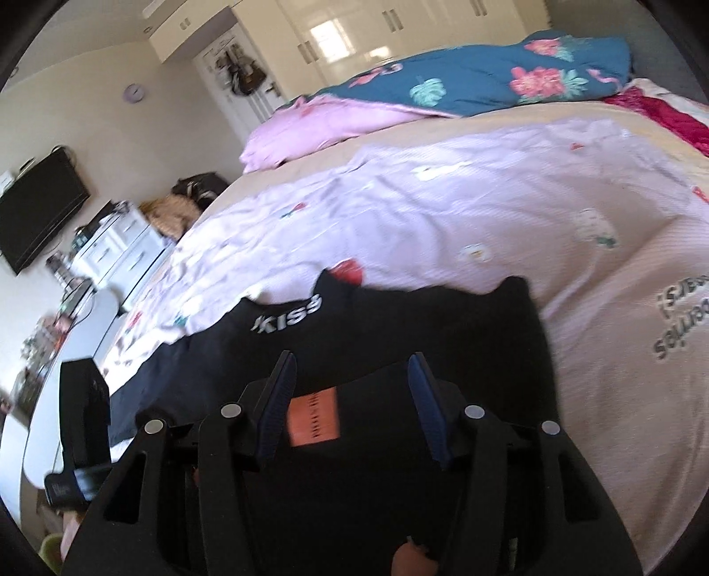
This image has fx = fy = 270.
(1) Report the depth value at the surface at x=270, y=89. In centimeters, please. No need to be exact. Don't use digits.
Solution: Two hundred twenty-four centimetres
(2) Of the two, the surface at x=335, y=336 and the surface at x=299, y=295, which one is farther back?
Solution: The surface at x=299, y=295
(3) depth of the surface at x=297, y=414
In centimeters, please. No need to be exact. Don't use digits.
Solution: Twenty centimetres
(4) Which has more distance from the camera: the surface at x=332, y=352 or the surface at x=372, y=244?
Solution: The surface at x=372, y=244
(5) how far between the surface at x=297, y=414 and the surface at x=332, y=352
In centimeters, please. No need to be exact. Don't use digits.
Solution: Six centimetres
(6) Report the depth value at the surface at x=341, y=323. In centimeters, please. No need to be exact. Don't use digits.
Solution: Twenty-five centimetres
